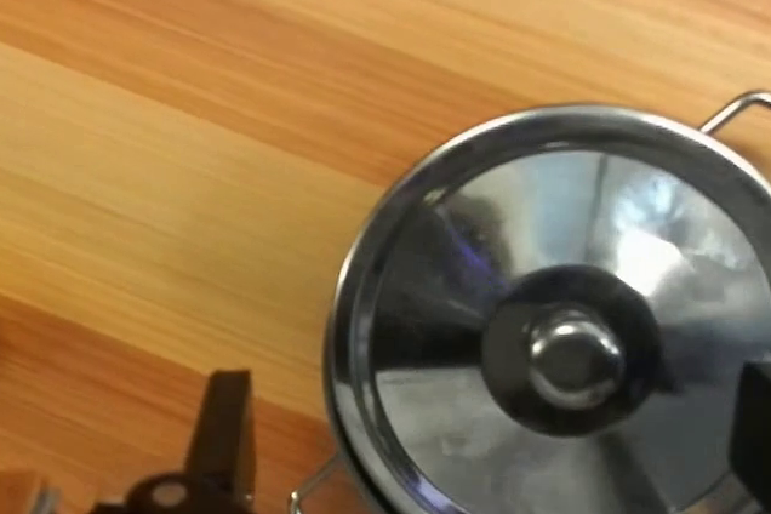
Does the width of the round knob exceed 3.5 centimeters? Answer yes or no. No.
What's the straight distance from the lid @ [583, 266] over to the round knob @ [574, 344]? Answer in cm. Roughly 1.8 centimeters.
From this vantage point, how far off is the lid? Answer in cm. Roughly 20.1 centimeters.
